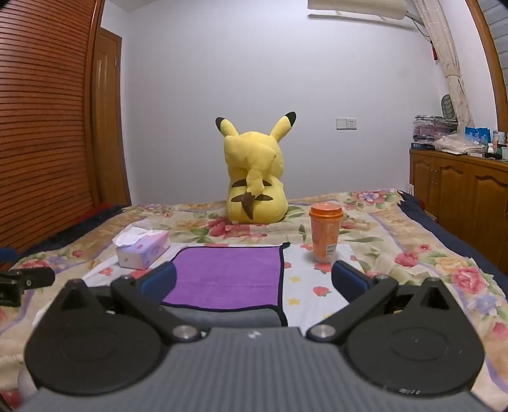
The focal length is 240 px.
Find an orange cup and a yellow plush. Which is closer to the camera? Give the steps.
Orange cup: at (325, 215), depth ~ 51.6 cm
Yellow plush: at (256, 198), depth ~ 86.9 cm
Depths: 51.6 < 86.9
Answer: orange cup
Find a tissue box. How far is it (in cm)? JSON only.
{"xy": [140, 255], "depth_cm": 53.9}
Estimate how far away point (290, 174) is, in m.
1.885
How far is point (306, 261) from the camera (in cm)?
56.6
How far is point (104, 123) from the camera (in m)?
1.652
